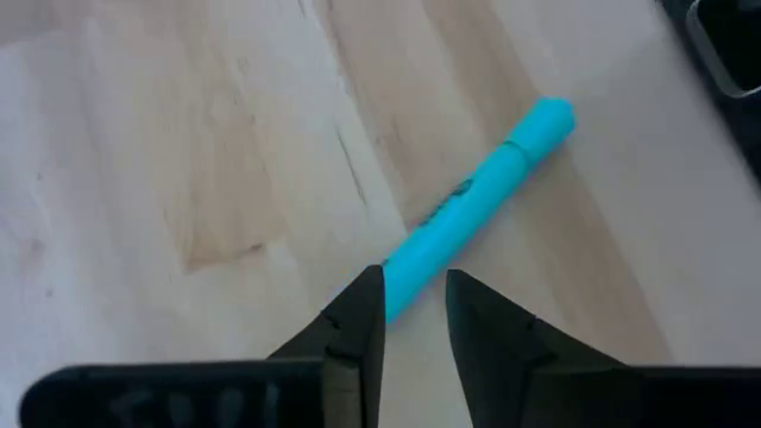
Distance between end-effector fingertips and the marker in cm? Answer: 4 centimetres
